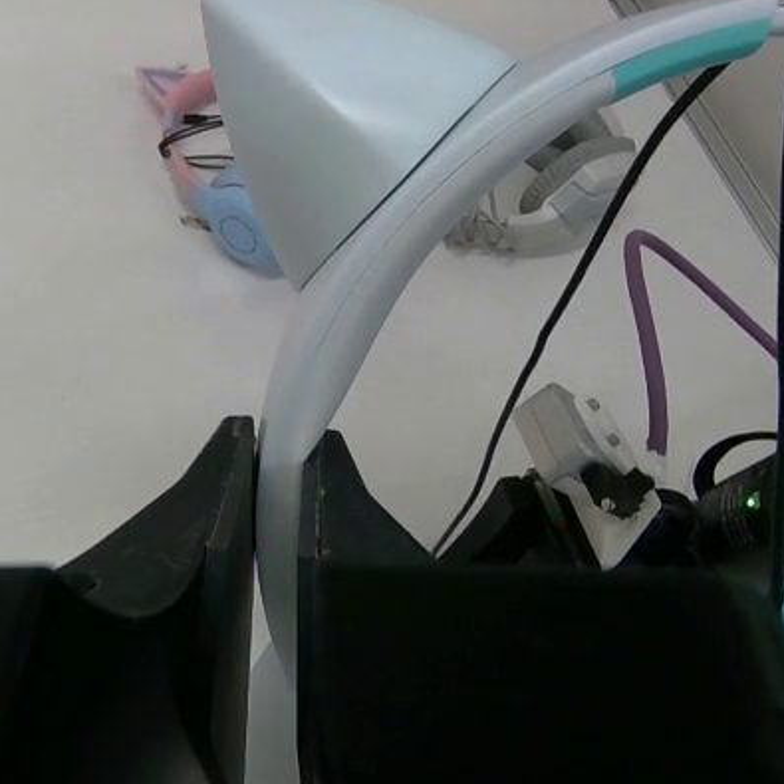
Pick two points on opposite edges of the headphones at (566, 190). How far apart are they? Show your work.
Physical size ≈ 14.7 cm
Opposite edges: (497, 251), (627, 137)
Size in pixels = √((627 - 497)² + (251 - 137)²) = 173 px
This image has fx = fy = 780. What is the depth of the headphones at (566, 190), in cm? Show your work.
Depth = focal length · physical size / size in pixels = 780 · 14.7 / 173 = 66.3 cm
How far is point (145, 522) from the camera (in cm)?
9.5
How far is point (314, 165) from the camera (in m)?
0.117
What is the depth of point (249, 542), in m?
0.092
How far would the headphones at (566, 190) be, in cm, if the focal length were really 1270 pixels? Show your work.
Depth = focal length · physical size / size in pixels = 1270 · 14.7 / 173 = 107.9 cm
